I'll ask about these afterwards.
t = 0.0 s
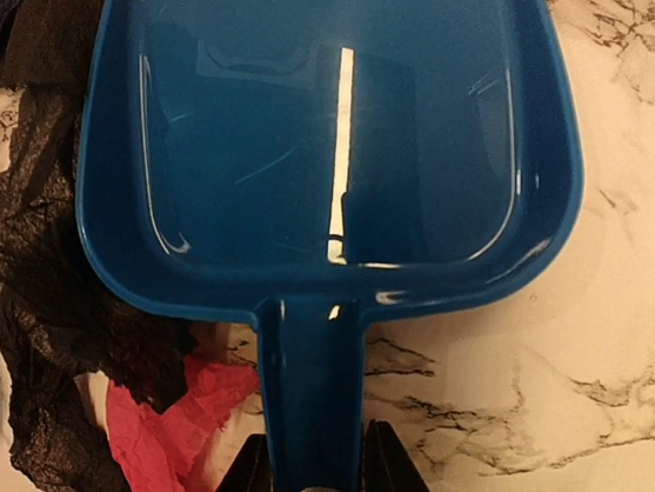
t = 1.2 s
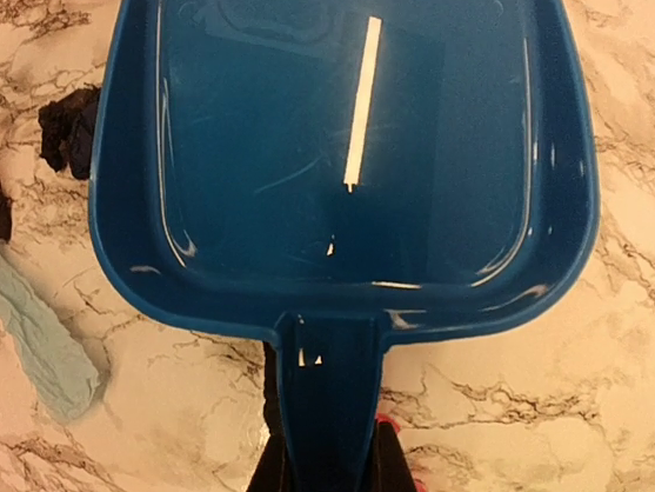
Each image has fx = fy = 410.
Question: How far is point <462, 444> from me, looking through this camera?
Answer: 19.6 cm

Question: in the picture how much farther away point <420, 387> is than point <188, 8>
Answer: 10.1 cm

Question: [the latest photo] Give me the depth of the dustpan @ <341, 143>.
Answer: 9.9 cm

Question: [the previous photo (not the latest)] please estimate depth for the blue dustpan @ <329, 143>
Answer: 9.8 cm

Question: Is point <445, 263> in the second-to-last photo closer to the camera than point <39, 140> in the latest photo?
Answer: yep

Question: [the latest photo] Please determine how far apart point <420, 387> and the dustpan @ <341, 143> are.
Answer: 14.9 cm

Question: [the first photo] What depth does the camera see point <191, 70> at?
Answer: 10.1 cm

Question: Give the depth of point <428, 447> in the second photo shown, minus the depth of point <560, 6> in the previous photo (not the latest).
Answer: 10.2 cm

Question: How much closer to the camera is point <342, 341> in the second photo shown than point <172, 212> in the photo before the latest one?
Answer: 2.4 cm

